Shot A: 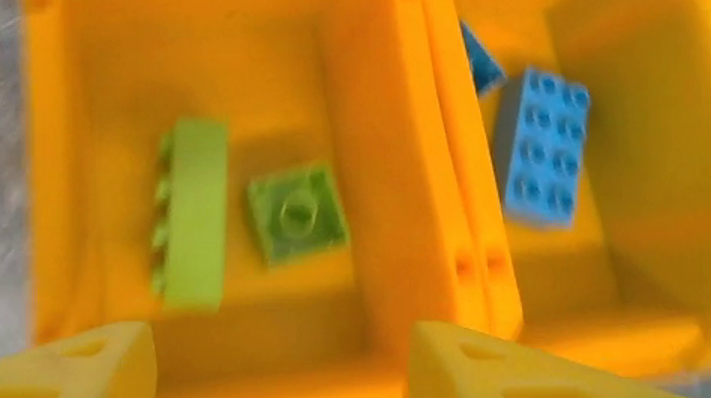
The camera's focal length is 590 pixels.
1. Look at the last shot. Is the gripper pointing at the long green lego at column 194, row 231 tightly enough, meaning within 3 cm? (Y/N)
N
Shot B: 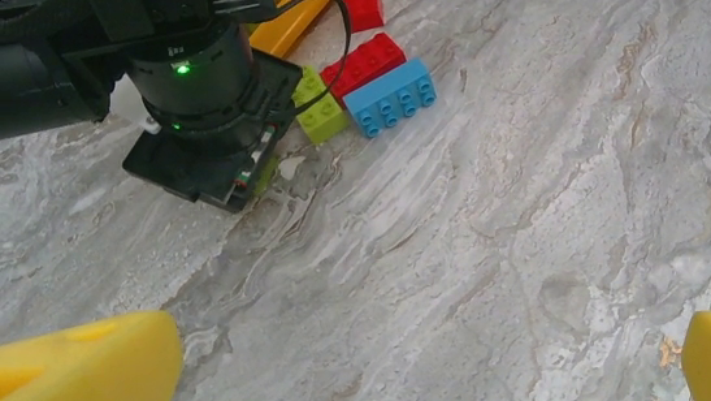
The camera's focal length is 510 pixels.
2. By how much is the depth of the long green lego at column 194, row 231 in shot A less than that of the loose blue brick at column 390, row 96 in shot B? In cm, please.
16.9 cm
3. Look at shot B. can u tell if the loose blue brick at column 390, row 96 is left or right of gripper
left
